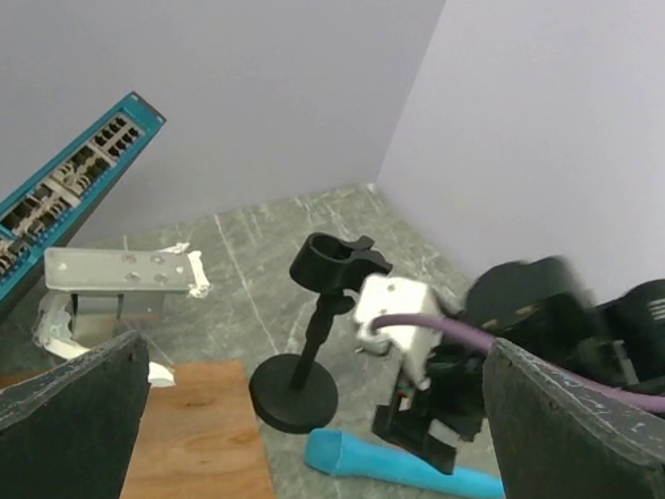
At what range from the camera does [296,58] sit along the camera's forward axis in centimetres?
82.6

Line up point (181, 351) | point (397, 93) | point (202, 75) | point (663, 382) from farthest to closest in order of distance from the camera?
point (397, 93) → point (202, 75) → point (181, 351) → point (663, 382)

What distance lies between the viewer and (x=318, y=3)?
792mm

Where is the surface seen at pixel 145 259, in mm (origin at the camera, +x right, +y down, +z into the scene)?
(-136, 8, 417)

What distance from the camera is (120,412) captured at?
128 millimetres

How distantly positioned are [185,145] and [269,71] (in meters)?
0.157

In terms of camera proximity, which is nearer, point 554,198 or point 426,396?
point 426,396

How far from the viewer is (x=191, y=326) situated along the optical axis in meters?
0.729

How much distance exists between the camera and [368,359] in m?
0.771

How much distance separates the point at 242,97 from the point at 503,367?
2.428 feet

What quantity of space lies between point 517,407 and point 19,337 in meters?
0.660

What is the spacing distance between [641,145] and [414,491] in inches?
21.13

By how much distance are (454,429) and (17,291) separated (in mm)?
326

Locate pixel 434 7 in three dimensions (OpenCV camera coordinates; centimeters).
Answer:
(16.5, -38.9, 93.4)

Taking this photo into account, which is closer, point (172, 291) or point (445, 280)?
point (172, 291)

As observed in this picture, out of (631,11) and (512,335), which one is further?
(631,11)

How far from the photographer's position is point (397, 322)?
0.380 m

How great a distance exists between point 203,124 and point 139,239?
0.190 meters

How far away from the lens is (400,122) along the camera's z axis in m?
1.065

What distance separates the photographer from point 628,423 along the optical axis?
0.088 metres

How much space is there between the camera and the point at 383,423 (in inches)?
16.06

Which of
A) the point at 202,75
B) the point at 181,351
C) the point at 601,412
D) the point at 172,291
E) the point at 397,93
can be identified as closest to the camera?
the point at 601,412

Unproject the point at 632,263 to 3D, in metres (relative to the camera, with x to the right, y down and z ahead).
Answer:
(0.426, 0.020, 0.800)
